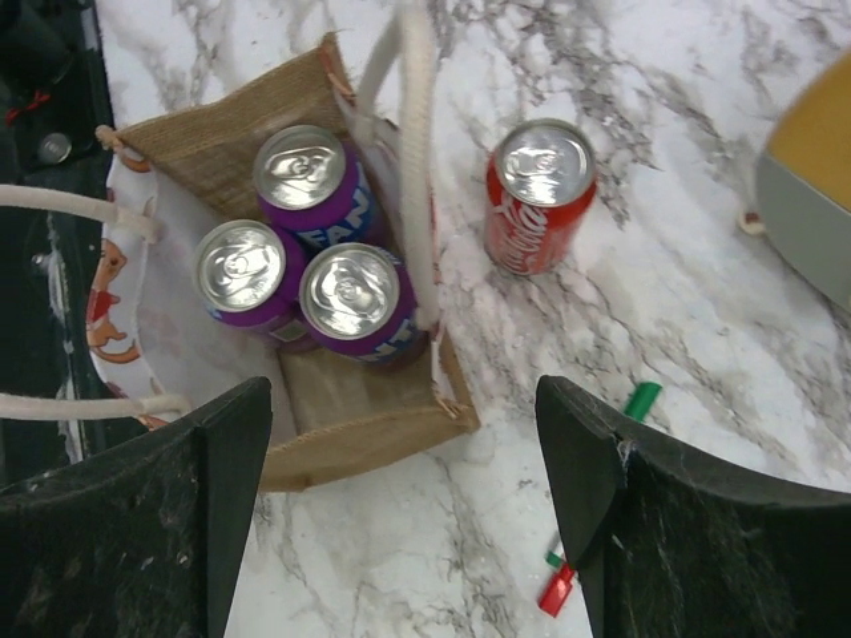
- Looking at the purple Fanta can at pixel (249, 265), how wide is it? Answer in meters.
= 0.055
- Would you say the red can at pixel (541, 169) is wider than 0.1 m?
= Nope.
